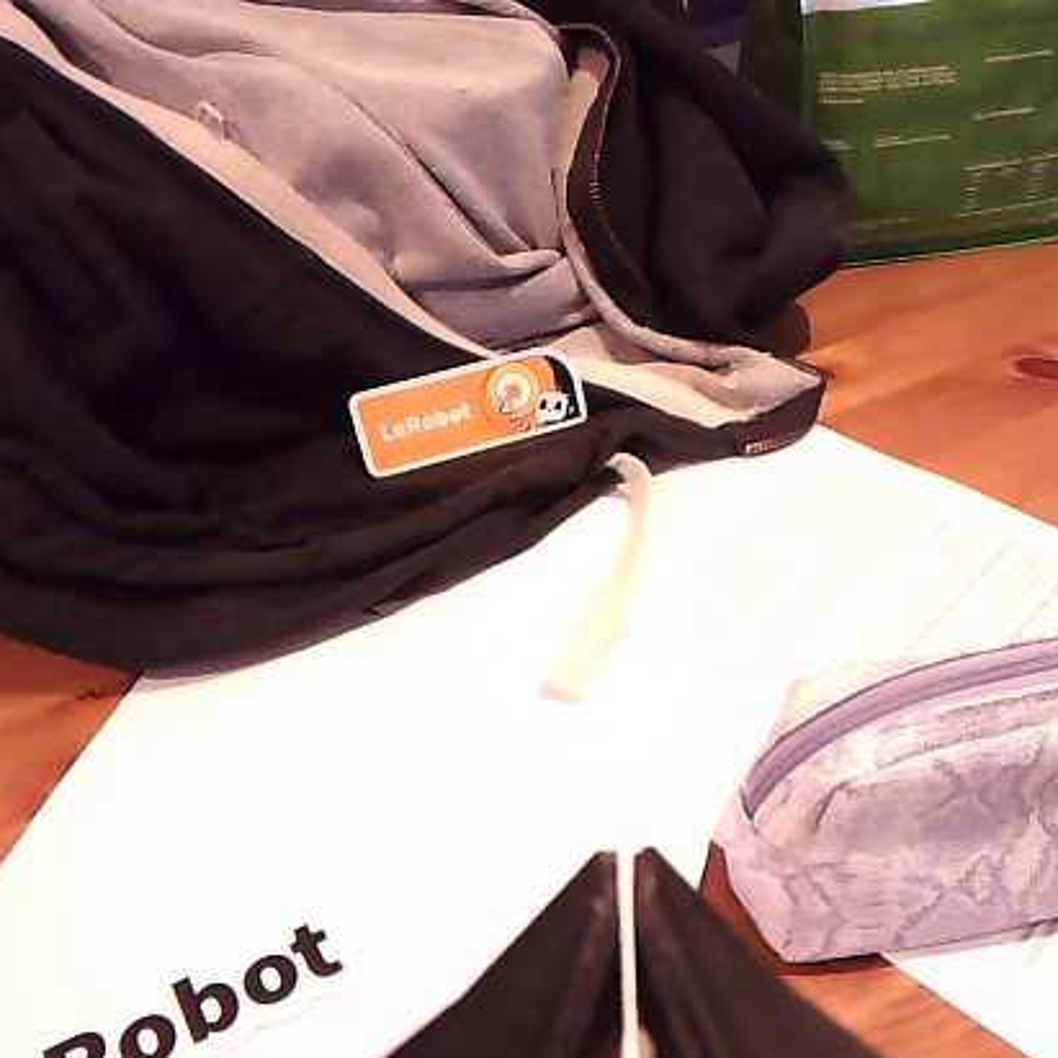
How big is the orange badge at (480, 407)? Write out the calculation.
Actual span: about 10.1 cm
Edge pixels: (356, 440), (580, 381)
Apparent span = sqrt((580 - 356)^2 + (440 - 381)^2) = 232 px
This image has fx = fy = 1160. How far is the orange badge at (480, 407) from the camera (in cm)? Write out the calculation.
Distance = focal length * actual span / apparent span = 1160 * 10.1 / 232 = 50.5 cm
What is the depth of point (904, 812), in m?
0.290
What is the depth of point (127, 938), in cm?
33.3
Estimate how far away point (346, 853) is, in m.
0.353
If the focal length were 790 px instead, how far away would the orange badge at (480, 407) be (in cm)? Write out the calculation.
Distance = focal length * actual span / apparent span = 790 * 10.1 / 232 = 34.4 cm
